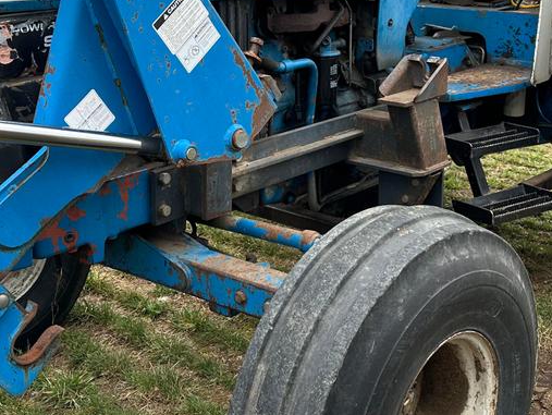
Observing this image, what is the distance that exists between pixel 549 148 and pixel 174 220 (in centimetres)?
440

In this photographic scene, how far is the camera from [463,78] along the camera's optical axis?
3732 millimetres

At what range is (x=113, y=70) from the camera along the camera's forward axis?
2282mm

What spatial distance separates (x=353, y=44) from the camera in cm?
342

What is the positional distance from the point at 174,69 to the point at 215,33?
150 millimetres

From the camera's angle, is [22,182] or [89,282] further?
[89,282]

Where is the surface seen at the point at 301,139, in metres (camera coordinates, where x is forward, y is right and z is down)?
(3.08, 0.08, -0.22)

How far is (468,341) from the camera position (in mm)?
2379

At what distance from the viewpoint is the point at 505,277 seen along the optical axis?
2.35m

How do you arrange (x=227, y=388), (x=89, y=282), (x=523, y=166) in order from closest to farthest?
(x=227, y=388), (x=89, y=282), (x=523, y=166)

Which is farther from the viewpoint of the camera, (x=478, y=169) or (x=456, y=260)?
(x=478, y=169)

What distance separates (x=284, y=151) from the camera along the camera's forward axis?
3006 mm

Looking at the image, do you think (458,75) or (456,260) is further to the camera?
(458,75)

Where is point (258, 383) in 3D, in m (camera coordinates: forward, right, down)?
(2.05, -0.04, 0.37)

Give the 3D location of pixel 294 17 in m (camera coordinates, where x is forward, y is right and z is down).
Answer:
(3.13, 0.06, -0.64)

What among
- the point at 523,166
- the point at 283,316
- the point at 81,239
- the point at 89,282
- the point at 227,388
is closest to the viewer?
the point at 283,316

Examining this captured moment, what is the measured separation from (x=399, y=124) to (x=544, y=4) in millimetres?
982

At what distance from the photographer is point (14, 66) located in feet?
8.35

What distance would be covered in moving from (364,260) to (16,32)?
114cm

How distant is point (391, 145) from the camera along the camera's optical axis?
3191 millimetres

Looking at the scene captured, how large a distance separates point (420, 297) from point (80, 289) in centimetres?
181

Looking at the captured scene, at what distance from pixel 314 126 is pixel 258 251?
1.43m

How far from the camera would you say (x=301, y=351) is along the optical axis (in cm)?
202
